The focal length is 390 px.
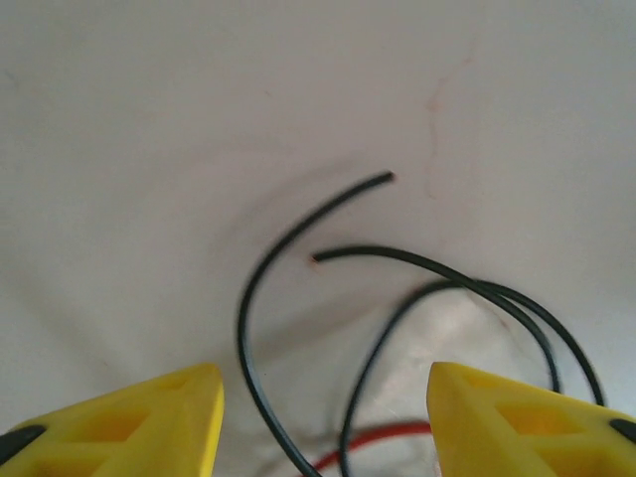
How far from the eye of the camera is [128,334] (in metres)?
0.109

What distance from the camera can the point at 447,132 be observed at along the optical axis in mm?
125

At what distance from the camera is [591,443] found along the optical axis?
2.29 inches

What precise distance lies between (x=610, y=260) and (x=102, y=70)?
17.4cm

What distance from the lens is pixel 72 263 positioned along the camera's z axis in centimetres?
10.7

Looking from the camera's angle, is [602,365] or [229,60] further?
[602,365]

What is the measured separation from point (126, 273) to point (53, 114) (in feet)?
0.157

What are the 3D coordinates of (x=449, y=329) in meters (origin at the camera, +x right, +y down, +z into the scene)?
(0.042, 0.030, 0.126)

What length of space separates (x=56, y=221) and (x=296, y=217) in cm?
6.6

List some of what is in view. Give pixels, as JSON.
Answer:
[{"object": "loose black wire", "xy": [243, 318]}]

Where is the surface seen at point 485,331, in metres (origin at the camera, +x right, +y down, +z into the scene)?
(0.055, 0.031, 0.128)

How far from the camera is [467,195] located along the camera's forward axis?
0.415 feet

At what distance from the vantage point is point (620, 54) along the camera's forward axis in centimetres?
13.6

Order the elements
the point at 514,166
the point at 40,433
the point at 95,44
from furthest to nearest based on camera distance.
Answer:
1. the point at 514,166
2. the point at 95,44
3. the point at 40,433

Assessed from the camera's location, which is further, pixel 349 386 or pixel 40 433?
pixel 349 386

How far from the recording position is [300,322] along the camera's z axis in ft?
0.386

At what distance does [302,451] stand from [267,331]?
0.038 metres

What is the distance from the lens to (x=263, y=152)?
0.380 feet
